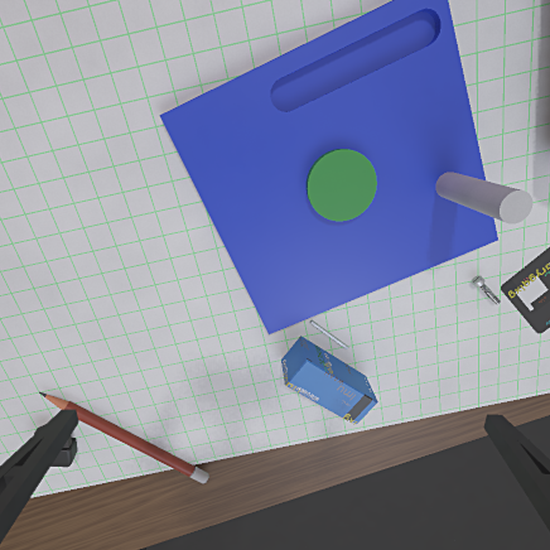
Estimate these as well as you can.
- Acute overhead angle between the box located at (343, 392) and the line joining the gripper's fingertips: 36°
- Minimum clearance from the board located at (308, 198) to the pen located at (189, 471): 13.0 cm
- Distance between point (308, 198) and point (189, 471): 22.7 cm
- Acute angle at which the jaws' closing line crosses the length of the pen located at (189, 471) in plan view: 39°
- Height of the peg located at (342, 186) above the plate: 0.7 cm
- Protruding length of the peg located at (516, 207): 6.8 cm
